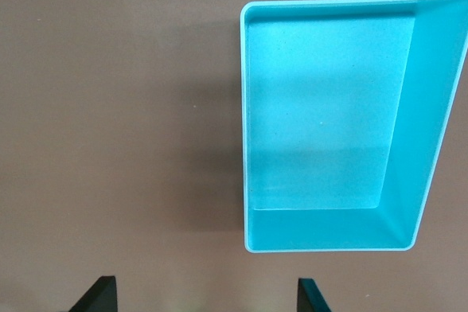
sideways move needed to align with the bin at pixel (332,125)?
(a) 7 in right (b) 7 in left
a
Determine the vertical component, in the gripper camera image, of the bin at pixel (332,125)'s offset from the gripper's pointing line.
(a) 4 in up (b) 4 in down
a
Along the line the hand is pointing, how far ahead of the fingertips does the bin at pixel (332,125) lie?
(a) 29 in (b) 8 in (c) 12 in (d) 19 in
c
